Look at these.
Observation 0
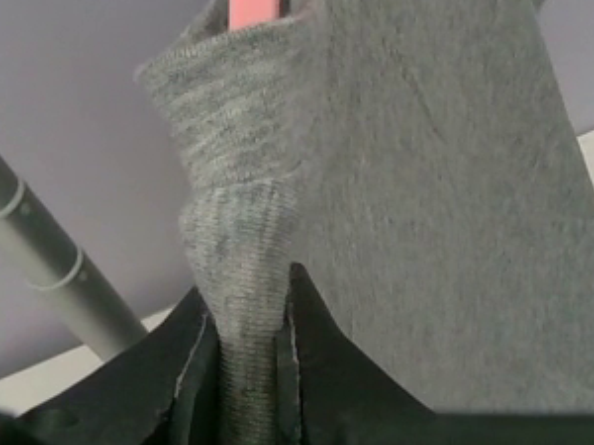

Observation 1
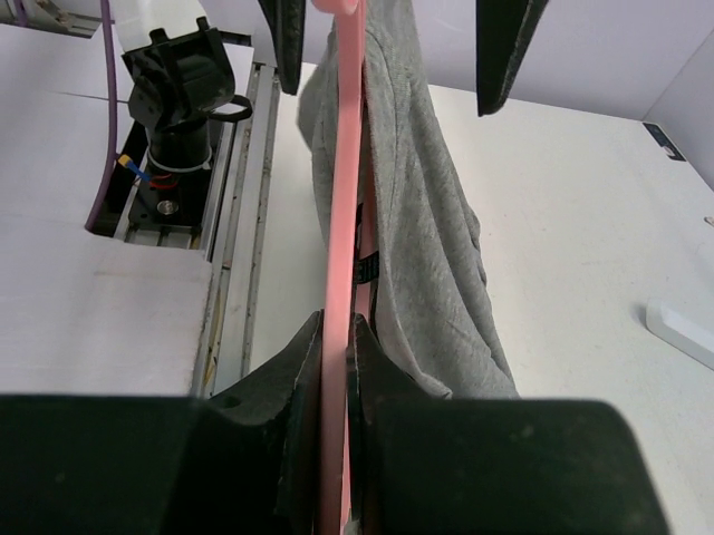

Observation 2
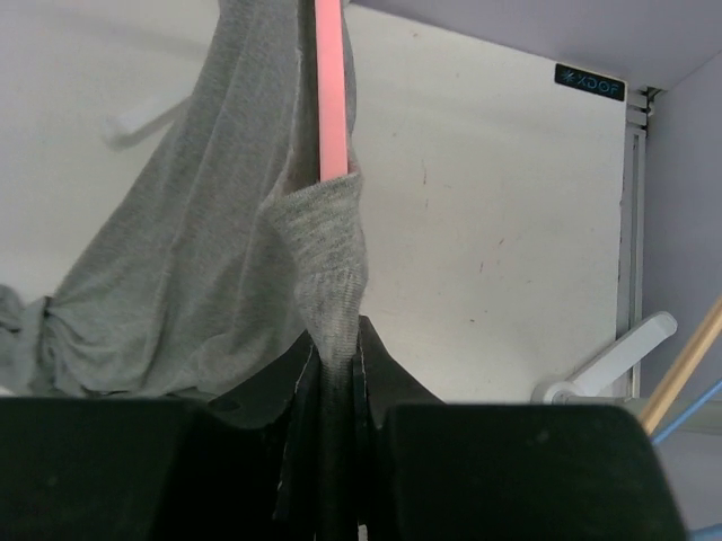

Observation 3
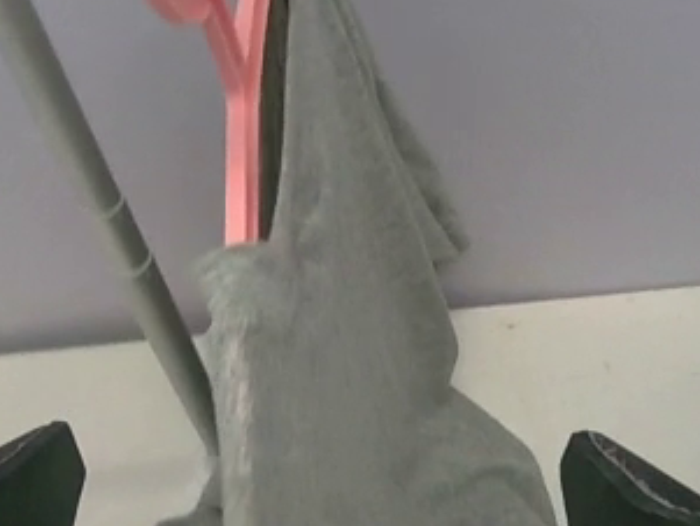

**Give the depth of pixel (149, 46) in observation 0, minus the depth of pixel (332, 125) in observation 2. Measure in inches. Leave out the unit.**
12.1

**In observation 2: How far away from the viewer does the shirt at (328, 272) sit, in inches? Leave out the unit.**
4.1

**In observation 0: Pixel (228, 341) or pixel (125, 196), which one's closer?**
pixel (228, 341)

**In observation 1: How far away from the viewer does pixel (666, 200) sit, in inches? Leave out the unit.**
25.9

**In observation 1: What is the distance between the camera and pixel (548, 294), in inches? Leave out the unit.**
19.0

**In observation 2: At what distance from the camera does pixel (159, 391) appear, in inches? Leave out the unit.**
15.8

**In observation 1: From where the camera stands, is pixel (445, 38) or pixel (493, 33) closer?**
pixel (493, 33)

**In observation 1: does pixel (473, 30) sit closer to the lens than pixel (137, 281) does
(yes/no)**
no

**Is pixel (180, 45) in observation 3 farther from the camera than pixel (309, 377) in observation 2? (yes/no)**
yes

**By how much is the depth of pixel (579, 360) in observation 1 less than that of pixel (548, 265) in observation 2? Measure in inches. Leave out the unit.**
5.2

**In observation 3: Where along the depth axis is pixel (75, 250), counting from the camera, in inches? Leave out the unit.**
27.9

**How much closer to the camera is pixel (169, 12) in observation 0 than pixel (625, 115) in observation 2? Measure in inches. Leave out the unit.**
8.9

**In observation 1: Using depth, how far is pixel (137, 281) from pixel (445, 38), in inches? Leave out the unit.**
23.9

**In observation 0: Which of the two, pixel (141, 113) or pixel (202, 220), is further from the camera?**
pixel (141, 113)

